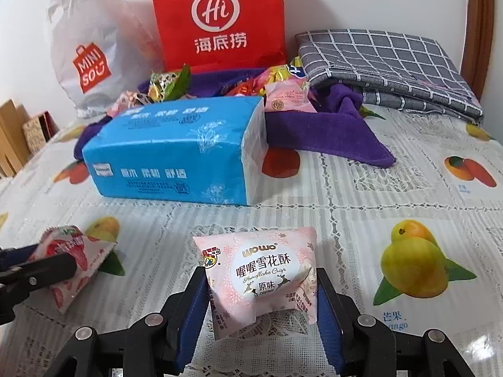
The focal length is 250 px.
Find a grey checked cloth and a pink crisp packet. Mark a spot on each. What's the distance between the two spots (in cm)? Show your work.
Grey checked cloth: pixel (400, 71), depth: about 32.0 cm
Pink crisp packet: pixel (260, 273), depth: about 10.2 cm
Difference across the image: about 35.5 cm
Depth difference = 32.0 - 10.2 = 21.8 cm
Distance = sqrt(difference across the image^2 + depth difference^2) = sqrt(35.5^2 + 21.8^2) = 41.7 cm
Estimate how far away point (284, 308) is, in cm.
10.4
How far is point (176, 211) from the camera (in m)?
0.186
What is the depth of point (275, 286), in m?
0.098
